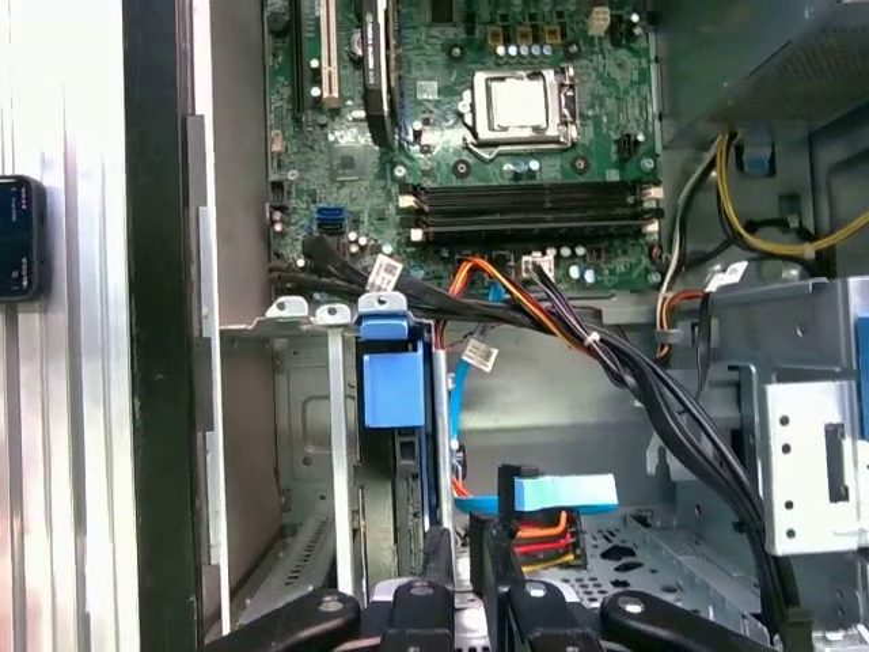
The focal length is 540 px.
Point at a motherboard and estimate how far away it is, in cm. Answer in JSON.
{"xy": [444, 132], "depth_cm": 33.6}
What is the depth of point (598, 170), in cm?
33.8
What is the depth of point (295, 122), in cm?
33.3
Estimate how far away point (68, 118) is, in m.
0.345
